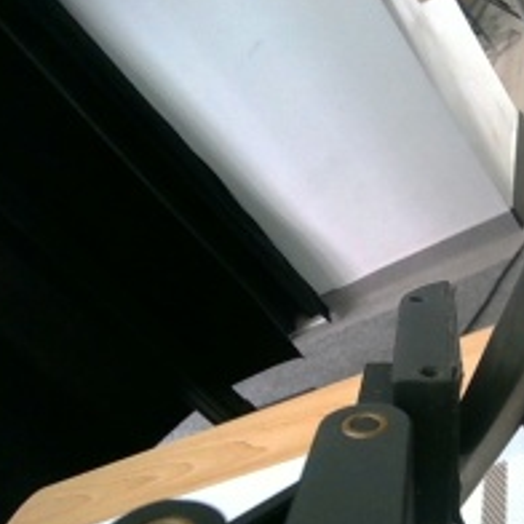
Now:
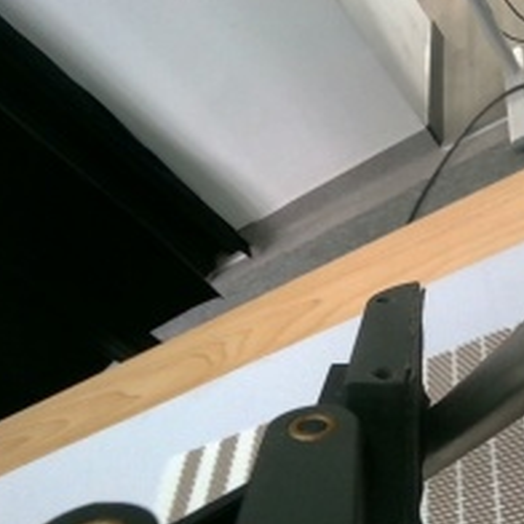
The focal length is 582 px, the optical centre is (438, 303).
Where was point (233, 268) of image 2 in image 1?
[313, 331]
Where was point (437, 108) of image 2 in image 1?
[521, 191]
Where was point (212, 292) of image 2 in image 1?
[296, 353]
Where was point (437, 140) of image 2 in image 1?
[519, 222]
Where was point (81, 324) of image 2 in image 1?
[172, 373]
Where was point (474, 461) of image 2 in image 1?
out of view
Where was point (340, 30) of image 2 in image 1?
[437, 118]
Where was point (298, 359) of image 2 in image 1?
hidden
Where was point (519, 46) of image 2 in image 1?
out of view
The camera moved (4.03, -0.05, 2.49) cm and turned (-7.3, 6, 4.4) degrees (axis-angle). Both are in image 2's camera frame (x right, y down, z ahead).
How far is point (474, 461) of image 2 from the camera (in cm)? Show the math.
Match in image 1: out of view, so can't triangulate
Depth by eye: about 18.8 cm
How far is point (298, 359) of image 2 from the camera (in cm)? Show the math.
Match in image 1: hidden, so can't triangulate
Depth by eye: about 27.9 cm
